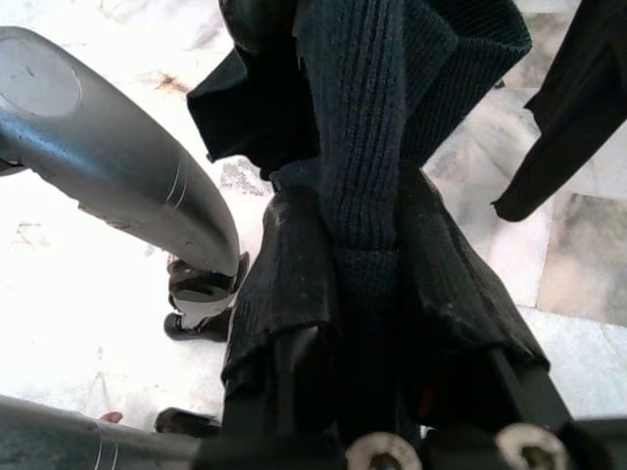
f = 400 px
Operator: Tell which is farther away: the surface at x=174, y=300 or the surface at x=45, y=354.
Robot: surface at x=45, y=354
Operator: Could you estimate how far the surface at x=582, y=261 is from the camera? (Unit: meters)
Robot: 0.77
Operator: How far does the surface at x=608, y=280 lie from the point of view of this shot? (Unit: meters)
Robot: 0.75
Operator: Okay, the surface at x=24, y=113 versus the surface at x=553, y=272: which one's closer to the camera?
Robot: surface at x=24, y=113
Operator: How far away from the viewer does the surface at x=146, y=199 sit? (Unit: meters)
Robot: 0.31
